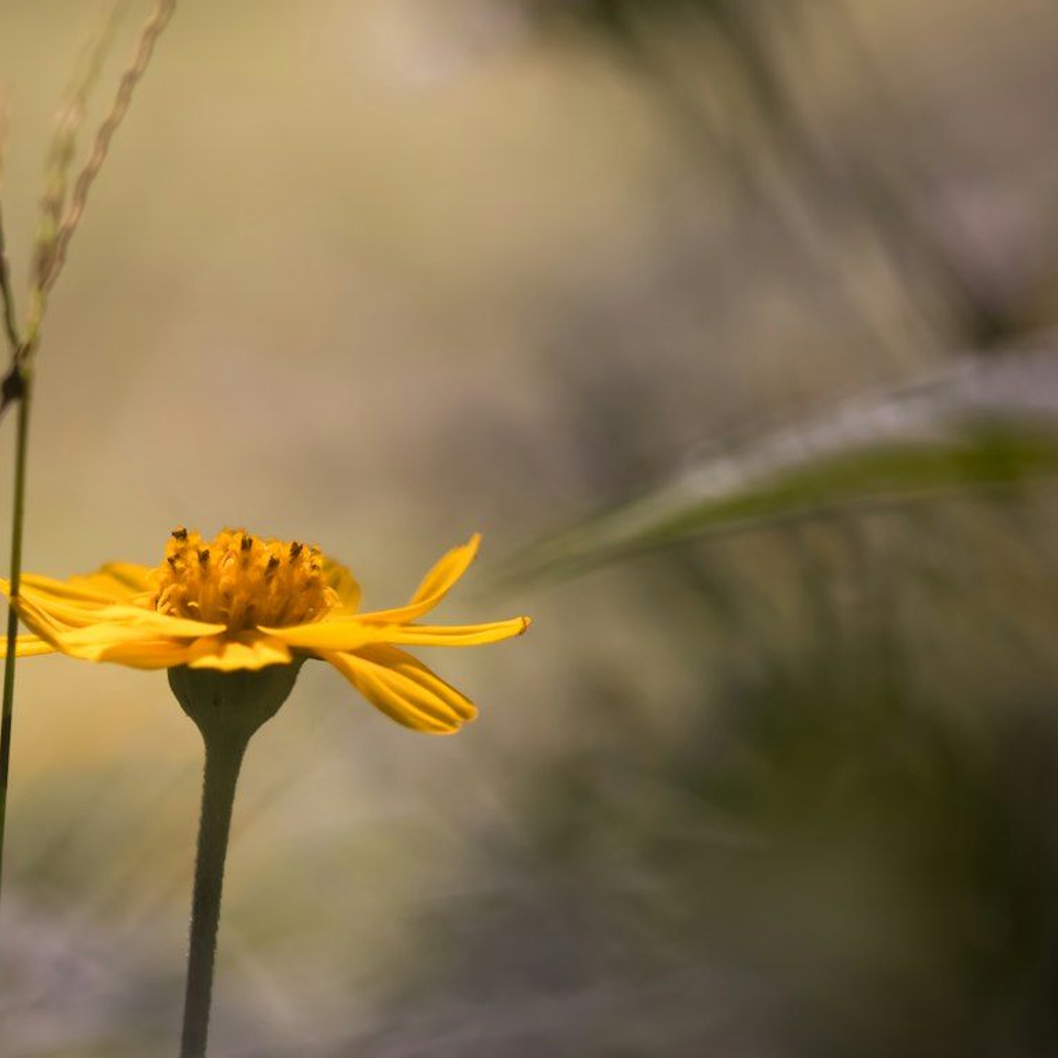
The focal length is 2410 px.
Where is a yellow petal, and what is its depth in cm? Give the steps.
Pixel: (388, 633)
Opposite edges: (267, 636), (526, 629)
Apparent span = √((526 − 267)² + (636 − 629)²) = 259 px
Physical span ≈ 2.1 cm
Depth = focal length × physical span / apparent span = 2410 × 2.1 / 259 = 19.5 cm
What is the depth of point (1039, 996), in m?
0.224
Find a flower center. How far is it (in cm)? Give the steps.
Pixel: (242, 579)
Opposite edges: (160, 574), (335, 590)
Apparent span = √((335 − 160)² + (590 − 574)²) = 176 px
Physical span ≈ 1.5 cm
Depth = focal length × physical span / apparent span = 2410 × 1.5 / 176 = 20.5 cm
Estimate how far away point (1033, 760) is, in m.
0.259
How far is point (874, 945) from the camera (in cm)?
23.3
